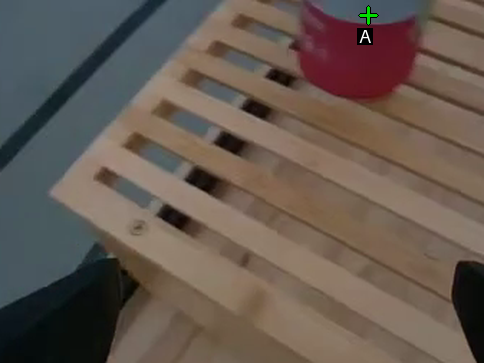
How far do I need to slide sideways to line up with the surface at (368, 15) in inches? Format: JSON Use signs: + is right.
{"right_in": 1.5}
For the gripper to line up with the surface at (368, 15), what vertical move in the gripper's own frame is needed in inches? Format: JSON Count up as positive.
{"up_in": 2.5}
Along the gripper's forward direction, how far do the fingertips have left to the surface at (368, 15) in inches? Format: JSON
{"estimate_in": 4.8}
